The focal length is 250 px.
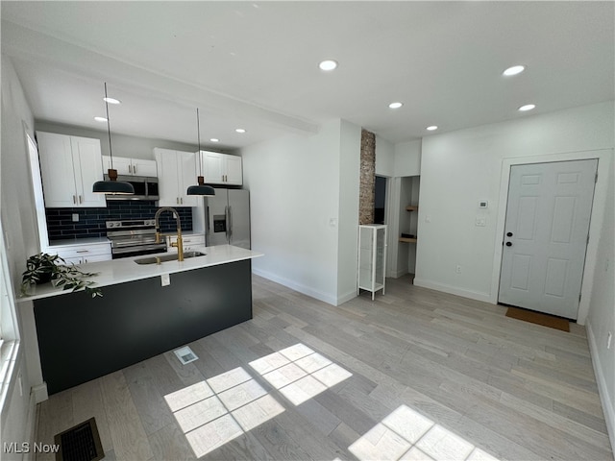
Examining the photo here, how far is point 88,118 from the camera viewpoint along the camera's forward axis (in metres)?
3.44

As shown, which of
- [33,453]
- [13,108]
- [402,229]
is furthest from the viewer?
[402,229]

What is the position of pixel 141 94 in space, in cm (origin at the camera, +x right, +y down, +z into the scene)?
(-155, -127, 233)

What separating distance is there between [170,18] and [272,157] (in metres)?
3.00

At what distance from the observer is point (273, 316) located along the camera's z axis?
333cm

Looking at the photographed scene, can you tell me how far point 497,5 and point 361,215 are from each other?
284cm

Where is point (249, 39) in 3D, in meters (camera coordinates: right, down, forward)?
(-0.41, -1.36, 1.77)

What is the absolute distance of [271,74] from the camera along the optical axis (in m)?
2.24

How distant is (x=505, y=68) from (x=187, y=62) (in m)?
2.66

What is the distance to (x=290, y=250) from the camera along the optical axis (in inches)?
173

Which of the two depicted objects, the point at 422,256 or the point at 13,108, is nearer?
the point at 13,108

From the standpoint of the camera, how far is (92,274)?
219 centimetres

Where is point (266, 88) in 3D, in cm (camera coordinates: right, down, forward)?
(-41, -144, 253)

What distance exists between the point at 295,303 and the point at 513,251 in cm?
322

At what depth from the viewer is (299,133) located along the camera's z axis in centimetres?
357

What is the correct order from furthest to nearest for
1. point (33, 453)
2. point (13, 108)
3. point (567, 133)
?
point (567, 133)
point (13, 108)
point (33, 453)

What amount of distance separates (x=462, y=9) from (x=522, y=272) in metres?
3.48

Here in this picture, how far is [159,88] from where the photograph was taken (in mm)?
2256

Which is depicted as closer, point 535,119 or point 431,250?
point 535,119

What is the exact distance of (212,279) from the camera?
112 inches

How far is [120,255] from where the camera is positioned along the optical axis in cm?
401

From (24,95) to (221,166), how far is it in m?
2.65

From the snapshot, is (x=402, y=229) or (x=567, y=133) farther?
(x=402, y=229)
